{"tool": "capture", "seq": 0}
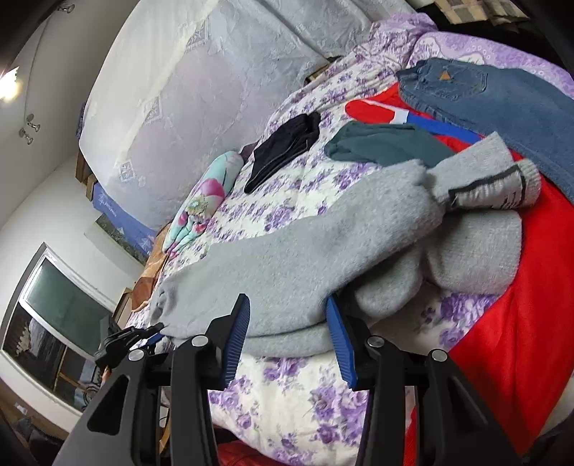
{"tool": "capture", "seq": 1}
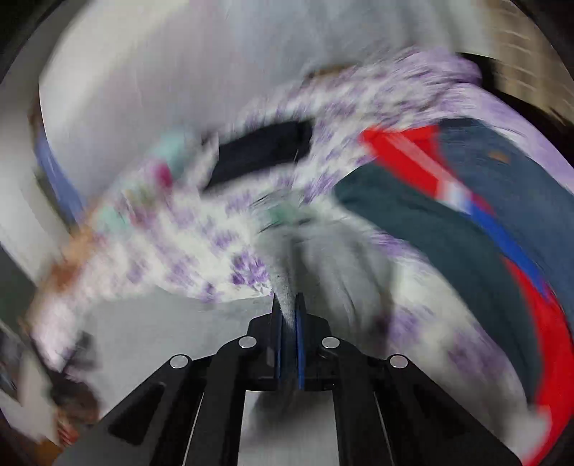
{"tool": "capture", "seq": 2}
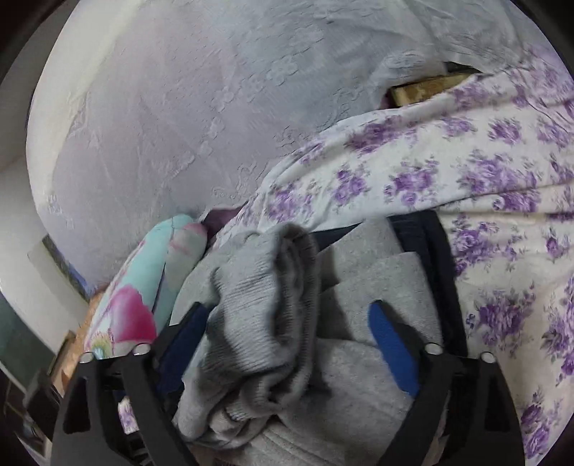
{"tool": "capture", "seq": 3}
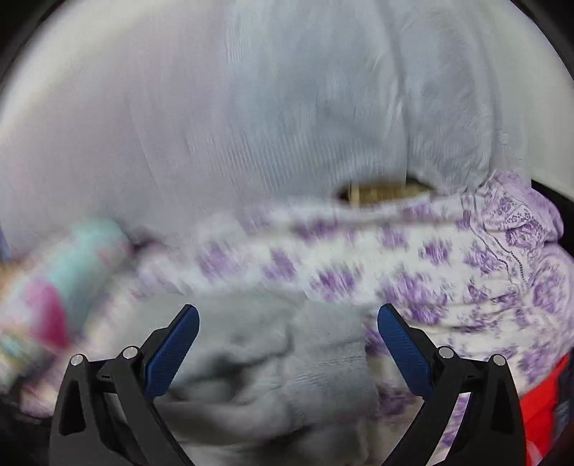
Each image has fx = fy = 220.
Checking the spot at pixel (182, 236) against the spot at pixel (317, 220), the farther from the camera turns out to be the spot at pixel (182, 236).
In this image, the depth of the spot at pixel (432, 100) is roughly 25 cm.
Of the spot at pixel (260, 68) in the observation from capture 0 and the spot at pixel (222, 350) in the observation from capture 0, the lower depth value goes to the spot at pixel (222, 350) in the observation from capture 0.
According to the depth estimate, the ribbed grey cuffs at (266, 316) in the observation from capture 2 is 10 cm from the camera.
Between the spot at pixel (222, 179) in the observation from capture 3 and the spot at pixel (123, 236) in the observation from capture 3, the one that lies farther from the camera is the spot at pixel (123, 236) in the observation from capture 3.
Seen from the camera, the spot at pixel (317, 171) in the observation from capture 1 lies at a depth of 37 cm.
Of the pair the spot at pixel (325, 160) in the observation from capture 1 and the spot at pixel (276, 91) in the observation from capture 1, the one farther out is the spot at pixel (276, 91) in the observation from capture 1.
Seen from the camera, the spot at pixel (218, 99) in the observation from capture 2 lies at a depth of 31 cm.
